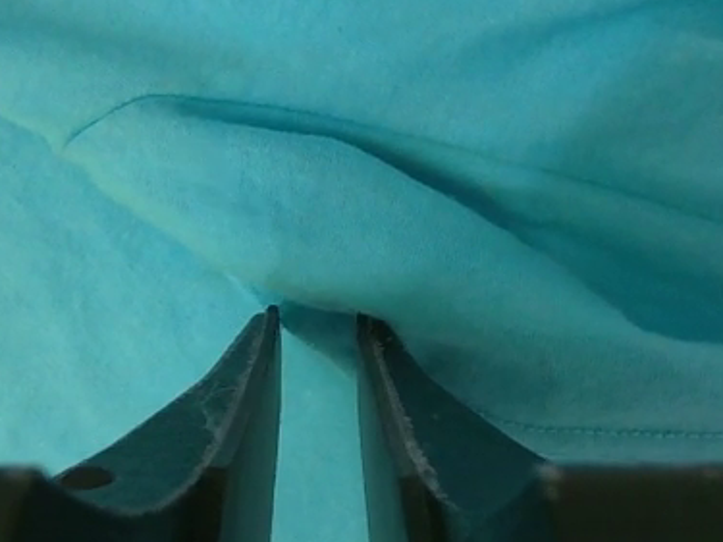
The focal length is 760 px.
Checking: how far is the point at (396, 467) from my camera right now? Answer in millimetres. It's about 80 mm away.
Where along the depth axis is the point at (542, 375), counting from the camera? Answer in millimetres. Close to 134 mm.
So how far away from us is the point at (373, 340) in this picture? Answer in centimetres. Roughly 12.8 cm from the viewpoint.
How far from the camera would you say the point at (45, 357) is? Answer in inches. It's roughly 7.0 in from the lens.
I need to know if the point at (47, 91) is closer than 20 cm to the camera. yes
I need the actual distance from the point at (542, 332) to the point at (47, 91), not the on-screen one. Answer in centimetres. I'd say 10.4 cm.
